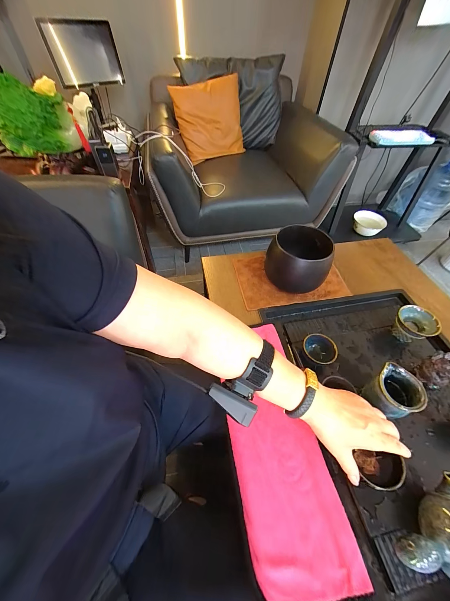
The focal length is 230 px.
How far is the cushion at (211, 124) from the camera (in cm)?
121.5
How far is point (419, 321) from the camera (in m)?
0.454
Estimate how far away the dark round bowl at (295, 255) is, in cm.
54.1
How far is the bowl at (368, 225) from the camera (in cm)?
145.9
